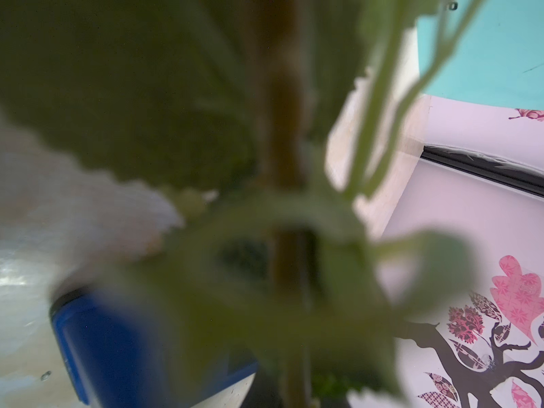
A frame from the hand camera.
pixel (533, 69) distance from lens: 13.6 cm.
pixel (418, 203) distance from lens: 70.3 cm.
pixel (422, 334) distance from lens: 60.7 cm.
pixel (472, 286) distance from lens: 58.1 cm.
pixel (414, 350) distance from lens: 60.6 cm.
